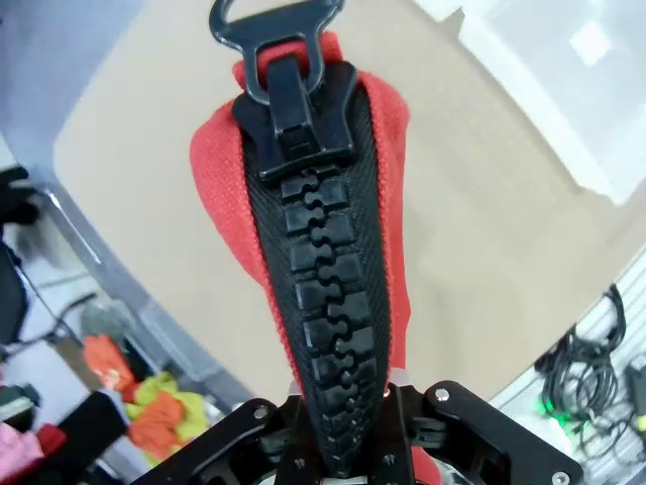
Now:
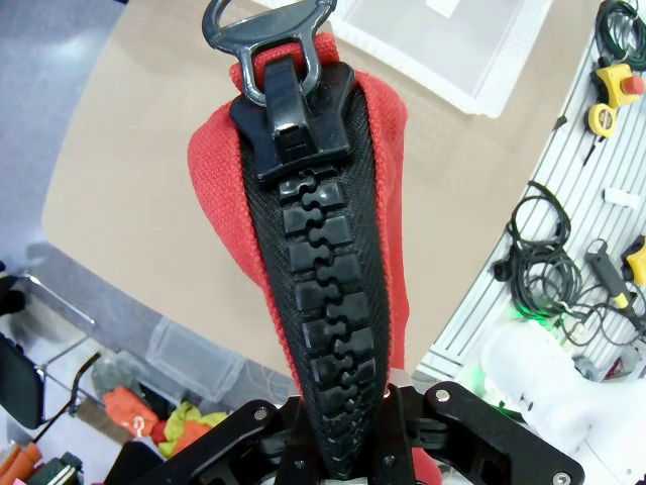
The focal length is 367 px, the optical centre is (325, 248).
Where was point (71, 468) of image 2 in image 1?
[29, 402]
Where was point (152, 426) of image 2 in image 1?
[126, 384]
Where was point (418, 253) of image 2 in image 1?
[475, 326]
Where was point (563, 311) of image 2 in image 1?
[587, 419]
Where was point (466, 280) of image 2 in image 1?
[514, 370]
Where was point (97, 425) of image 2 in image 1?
[71, 364]
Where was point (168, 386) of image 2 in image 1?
[152, 350]
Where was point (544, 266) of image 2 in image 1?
[585, 367]
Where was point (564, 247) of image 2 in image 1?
[611, 353]
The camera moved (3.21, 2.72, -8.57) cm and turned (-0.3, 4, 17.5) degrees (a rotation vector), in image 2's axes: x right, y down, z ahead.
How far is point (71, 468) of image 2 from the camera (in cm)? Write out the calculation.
Match in image 1: (29, 402)
Lens distortion: too large to triangulate
Depth by eye ≈ 86.9 cm
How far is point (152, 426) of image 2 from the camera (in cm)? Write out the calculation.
Match in image 1: (126, 384)
Lens distortion: too large to triangulate
Depth by eye ≈ 130.9 cm
